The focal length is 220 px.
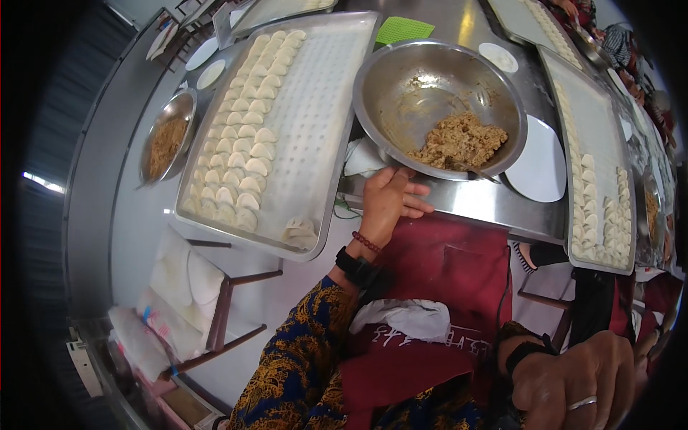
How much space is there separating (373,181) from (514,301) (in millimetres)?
1033

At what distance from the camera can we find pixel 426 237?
0.45 m

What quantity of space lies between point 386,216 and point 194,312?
657 millimetres

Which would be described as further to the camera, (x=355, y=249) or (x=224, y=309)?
(x=224, y=309)

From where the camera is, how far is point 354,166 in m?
0.35

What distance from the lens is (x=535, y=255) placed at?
735 millimetres

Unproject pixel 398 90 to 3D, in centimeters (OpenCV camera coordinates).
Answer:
(8.4, -24.7, 37.3)

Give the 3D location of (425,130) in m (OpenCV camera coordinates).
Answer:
(0.125, -0.154, 0.359)

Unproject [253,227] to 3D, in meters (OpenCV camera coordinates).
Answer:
(-0.178, 0.018, 0.354)

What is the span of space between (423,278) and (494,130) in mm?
286

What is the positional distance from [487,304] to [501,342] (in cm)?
11.0

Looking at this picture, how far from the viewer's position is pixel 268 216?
35.8 cm

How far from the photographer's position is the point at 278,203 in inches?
14.36

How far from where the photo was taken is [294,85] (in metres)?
0.41

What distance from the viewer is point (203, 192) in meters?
0.38

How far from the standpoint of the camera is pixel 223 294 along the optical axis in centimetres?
57.1

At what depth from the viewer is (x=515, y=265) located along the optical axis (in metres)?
0.79

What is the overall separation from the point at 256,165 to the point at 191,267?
44.1 cm

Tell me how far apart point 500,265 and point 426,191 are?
231 millimetres
